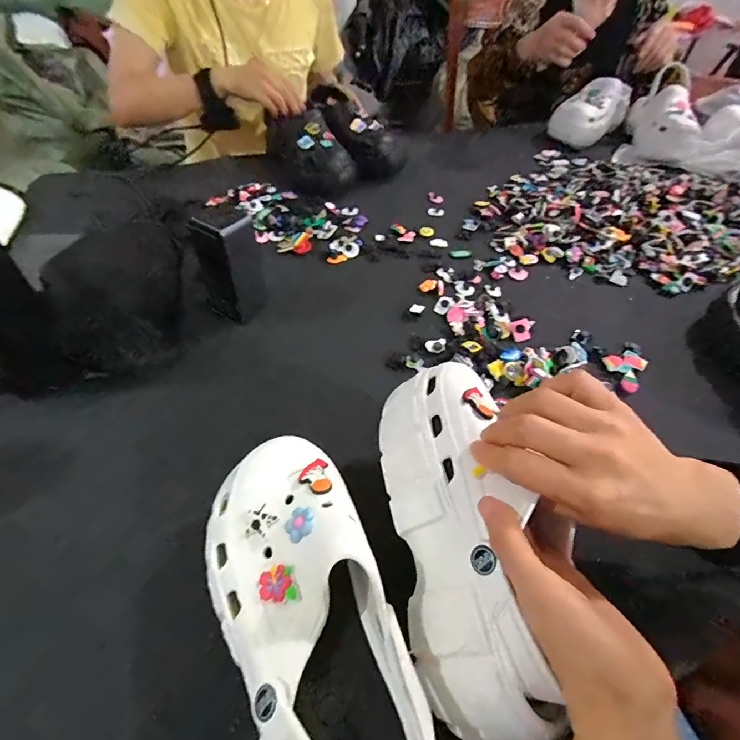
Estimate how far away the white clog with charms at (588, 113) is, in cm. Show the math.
Endpoints: (554, 140), (628, 85)
Real size ≈ 22.1 cm
Size in the image = sqrt((628 - 554)^2 + (140 - 85)^2) = 92 px
Focal length ≈ 420 px
Depth = focal length * real size / size in the image = 420 * 22.1 / 92 = 100.9 cm
